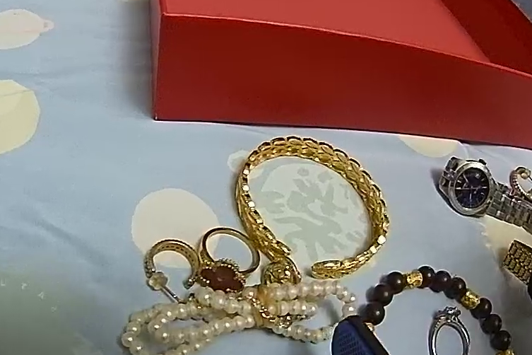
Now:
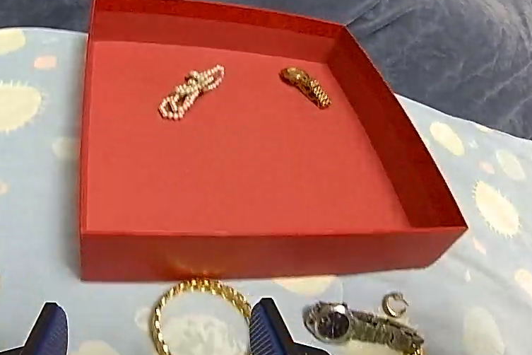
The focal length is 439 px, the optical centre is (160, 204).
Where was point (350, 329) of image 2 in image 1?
[488, 196]
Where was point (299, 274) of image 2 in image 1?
[417, 132]
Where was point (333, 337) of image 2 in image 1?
[471, 206]
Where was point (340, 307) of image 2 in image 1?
[478, 164]
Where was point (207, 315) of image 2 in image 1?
[322, 164]
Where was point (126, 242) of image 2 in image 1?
[223, 36]
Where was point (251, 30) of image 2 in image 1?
out of view
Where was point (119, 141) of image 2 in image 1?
out of view
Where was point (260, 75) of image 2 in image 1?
out of view
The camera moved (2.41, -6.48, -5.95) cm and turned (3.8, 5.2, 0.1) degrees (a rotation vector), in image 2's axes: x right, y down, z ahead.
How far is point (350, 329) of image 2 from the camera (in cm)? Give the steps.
Same point in image 1: (488, 196)
Lens distortion: too large to triangulate
Estimated depth ≈ 22.6 cm
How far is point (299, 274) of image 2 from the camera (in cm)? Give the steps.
Same point in image 1: (417, 132)
Lens distortion: too large to triangulate
Estimated depth ≈ 24.8 cm
